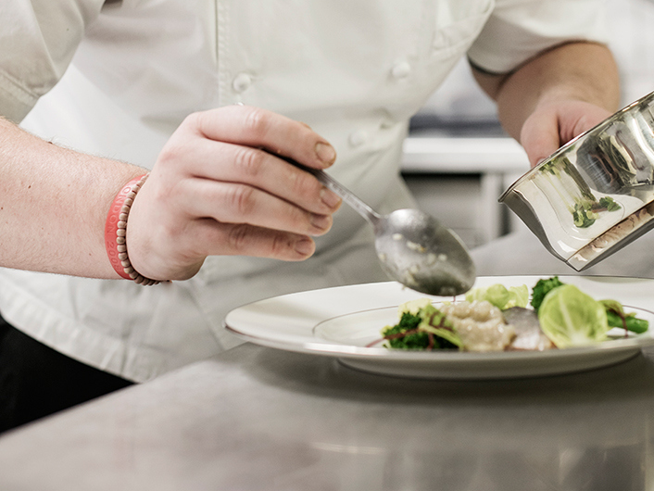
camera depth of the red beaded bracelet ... 74 cm
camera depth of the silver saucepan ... 78 cm
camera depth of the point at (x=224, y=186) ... 68 cm
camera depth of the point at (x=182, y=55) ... 97 cm
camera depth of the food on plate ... 70 cm
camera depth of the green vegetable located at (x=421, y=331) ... 68 cm
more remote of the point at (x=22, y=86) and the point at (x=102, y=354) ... The point at (x=102, y=354)
